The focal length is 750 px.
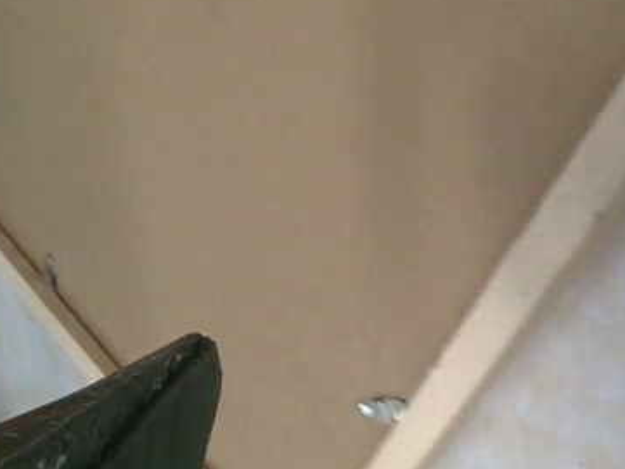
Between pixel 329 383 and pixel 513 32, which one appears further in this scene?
pixel 329 383

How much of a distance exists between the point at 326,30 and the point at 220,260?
4.30 inches

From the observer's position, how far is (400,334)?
25.4 cm

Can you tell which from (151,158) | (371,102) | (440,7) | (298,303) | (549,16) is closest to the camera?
(549,16)

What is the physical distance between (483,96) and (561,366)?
8.2 cm

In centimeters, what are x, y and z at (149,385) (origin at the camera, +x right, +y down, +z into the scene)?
(-2.4, 2.3, 12.2)

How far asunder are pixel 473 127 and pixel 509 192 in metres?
0.022

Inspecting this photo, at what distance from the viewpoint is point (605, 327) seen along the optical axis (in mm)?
199

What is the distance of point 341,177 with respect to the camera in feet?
0.831

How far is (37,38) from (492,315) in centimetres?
24.5

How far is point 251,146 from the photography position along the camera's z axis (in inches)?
11.00

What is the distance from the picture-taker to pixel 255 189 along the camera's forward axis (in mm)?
285

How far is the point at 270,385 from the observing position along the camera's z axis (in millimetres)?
310

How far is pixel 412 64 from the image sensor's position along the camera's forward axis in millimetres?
222

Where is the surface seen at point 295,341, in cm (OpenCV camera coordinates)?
(-0.5, 4.1, 29.3)

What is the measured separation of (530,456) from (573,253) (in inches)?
2.81

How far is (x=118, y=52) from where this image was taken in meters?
0.319

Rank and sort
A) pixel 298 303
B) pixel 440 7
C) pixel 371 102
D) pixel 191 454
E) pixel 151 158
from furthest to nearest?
pixel 151 158, pixel 298 303, pixel 371 102, pixel 440 7, pixel 191 454

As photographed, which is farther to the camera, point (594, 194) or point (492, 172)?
point (492, 172)

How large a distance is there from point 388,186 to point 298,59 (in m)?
0.052

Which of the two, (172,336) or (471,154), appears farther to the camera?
(172,336)

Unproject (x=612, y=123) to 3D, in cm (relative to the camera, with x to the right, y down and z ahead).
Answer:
(7.7, -2.9, 18.2)

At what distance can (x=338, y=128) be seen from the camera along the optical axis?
0.249 meters
